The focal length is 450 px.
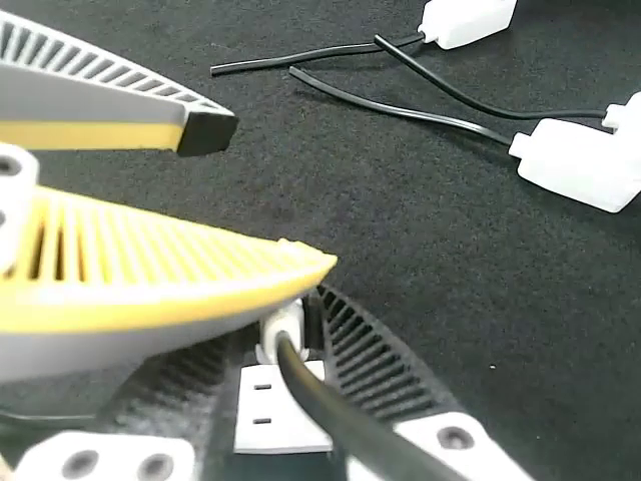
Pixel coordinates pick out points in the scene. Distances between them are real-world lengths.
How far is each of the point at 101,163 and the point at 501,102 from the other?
22.2 centimetres

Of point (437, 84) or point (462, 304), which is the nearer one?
point (462, 304)

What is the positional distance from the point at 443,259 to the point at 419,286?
0.69 inches

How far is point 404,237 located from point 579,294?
3.00 inches

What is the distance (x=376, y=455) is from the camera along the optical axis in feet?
0.233

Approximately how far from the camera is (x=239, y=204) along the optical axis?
0.231 metres

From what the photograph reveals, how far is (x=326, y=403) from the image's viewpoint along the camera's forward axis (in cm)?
8.2

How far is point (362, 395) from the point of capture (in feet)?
0.296

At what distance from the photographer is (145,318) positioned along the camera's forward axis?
69mm

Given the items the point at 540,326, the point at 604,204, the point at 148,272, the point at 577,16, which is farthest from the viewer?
the point at 577,16

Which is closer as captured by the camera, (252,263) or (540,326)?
(252,263)

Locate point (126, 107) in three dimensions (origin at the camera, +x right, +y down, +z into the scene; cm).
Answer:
(-4.7, -3.1, 11.3)

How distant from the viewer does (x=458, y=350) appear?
0.185 m

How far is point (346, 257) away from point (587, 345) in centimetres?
10.4

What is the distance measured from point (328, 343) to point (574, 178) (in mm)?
162

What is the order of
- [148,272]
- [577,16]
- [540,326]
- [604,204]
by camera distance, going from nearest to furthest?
[148,272] → [540,326] → [604,204] → [577,16]

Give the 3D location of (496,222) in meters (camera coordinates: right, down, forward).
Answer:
(0.085, -0.005, 0.213)

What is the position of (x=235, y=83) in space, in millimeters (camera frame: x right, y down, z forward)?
(-47, -91, 275)

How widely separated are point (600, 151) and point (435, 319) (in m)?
0.107

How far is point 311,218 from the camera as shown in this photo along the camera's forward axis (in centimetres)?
22.3

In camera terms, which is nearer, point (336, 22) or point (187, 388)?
point (187, 388)

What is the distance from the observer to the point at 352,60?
0.904ft

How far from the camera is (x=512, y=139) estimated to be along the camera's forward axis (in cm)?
23.1
